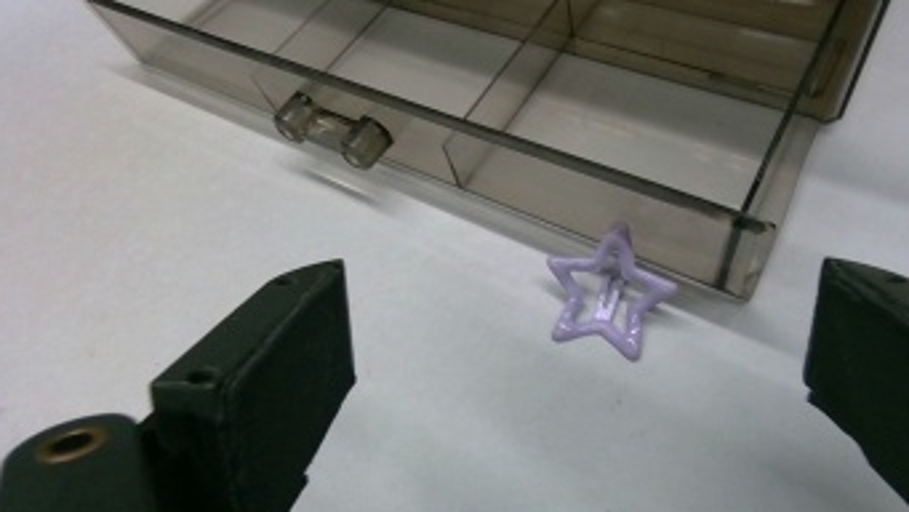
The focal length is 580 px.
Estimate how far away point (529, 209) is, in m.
0.15
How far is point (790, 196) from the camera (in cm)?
14.3
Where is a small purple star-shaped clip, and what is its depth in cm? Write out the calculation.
Position in the image: (611, 262)
Edge pixels: (554, 339), (639, 270)
Apparent size = √((639 − 554)² + (339 − 270)²) = 109 px
Physical size ≈ 2.5 cm
Distance from the camera = focal length × physical size ÷ apparent size = 580 × 2.5 ÷ 109 = 13.3 cm
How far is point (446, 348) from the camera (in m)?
0.13
